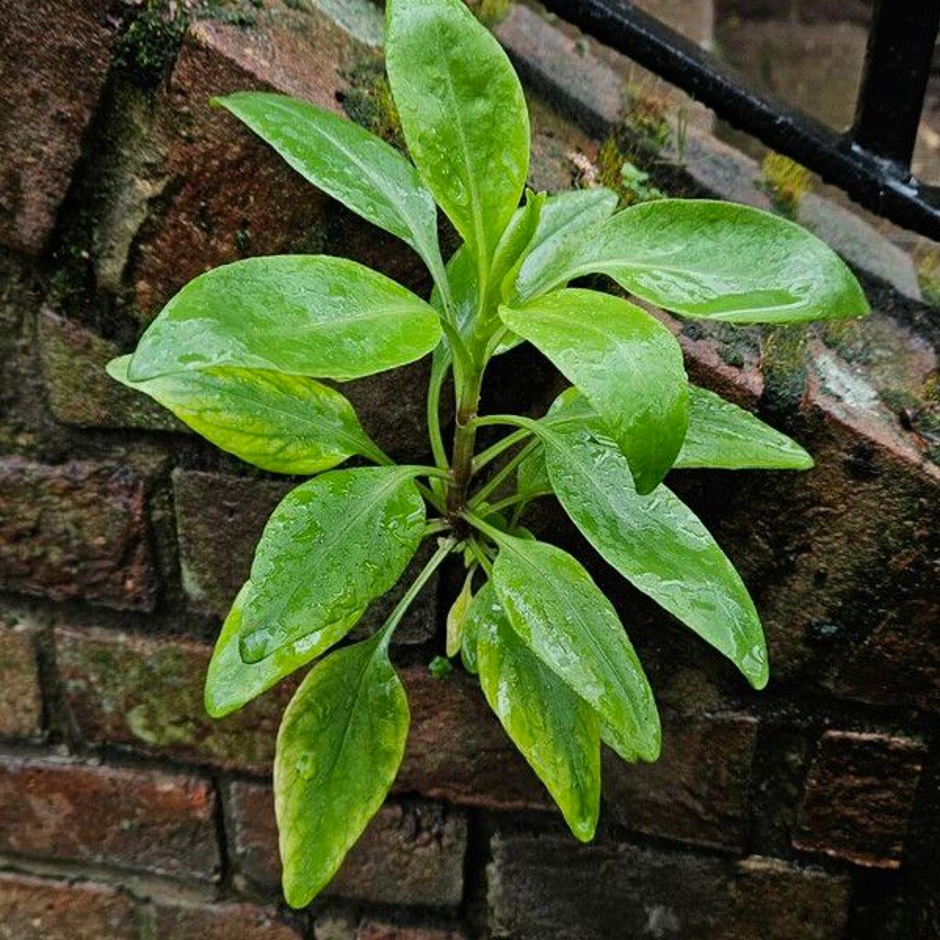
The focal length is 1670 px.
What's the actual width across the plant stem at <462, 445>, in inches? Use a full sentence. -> From the image, the width of the plant stem at <462, 445> is estimated at 0.4 in.
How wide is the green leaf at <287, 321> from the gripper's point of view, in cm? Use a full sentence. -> To fit around the green leaf at <287, 321>, the fingers should spread 5.2 cm.
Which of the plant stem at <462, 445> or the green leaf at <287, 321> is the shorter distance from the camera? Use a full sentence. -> Of the plant stem at <462, 445> and the green leaf at <287, 321>, the one in front from the camera's view is the green leaf.
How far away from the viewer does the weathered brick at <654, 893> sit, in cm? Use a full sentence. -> The weathered brick at <654, 893> appears at a camera distance of 106.6 cm.
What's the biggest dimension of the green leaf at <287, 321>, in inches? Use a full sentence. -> A ruler laid along the green leaf at <287, 321> would read about 5.0 in.
